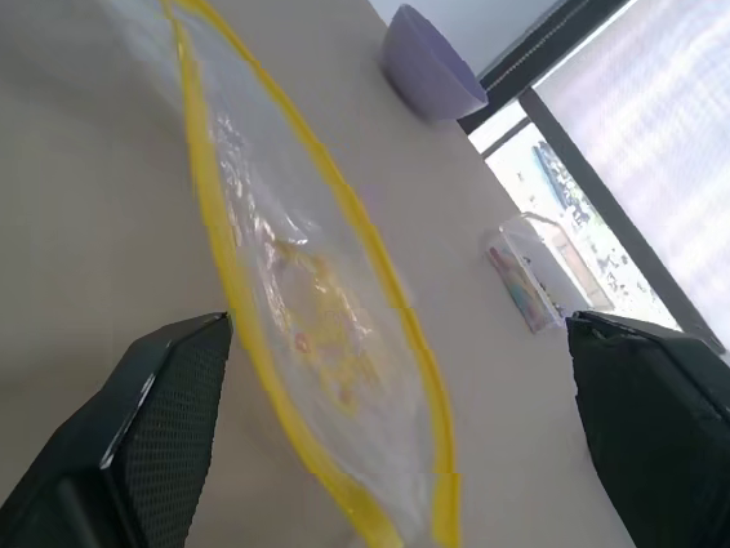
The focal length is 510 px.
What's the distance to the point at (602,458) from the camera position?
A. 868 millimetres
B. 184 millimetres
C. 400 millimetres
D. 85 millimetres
D. 85 millimetres
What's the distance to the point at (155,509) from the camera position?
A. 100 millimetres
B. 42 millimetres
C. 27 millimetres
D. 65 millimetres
D. 65 millimetres
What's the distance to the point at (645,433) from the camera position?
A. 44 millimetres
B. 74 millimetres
B. 74 millimetres
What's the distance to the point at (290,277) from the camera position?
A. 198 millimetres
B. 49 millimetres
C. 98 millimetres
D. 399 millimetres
A. 198 millimetres
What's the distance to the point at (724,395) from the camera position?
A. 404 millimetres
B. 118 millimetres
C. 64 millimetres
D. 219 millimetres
C. 64 millimetres
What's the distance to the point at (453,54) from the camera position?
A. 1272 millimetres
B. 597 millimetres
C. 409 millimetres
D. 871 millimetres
B. 597 millimetres
